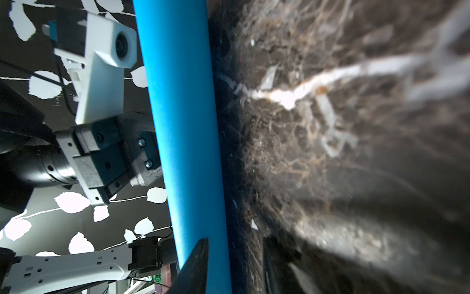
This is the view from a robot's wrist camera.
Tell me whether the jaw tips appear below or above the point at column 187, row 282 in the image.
In the image, the jaw tips are above the point at column 187, row 282.
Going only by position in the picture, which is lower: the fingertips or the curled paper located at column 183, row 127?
The fingertips are lower in the picture.
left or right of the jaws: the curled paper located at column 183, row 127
The answer is left.
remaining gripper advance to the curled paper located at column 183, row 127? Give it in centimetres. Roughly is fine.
About 3 centimetres along the axis.
